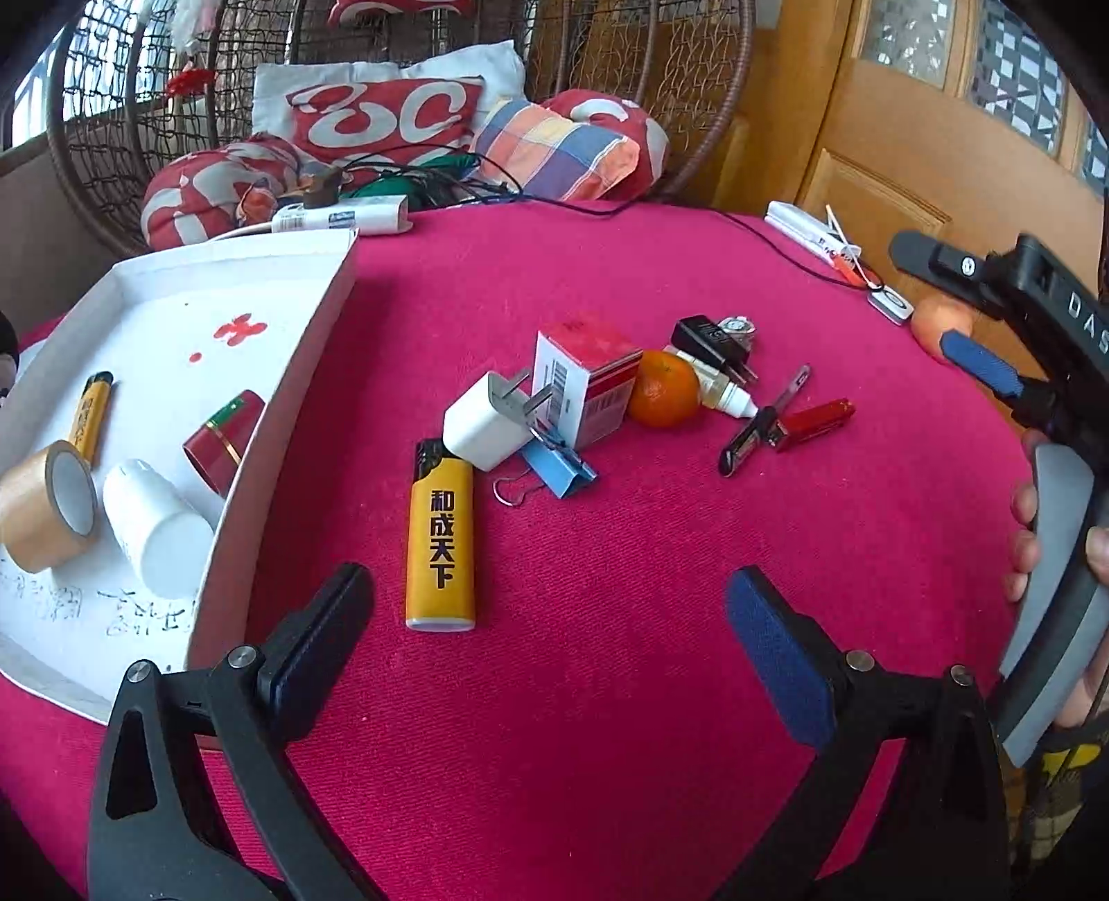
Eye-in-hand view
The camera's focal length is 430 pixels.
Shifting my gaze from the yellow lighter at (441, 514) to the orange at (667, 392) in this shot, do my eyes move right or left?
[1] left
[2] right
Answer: 2
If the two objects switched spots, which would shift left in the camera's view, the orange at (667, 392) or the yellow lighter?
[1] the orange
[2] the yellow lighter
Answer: 1
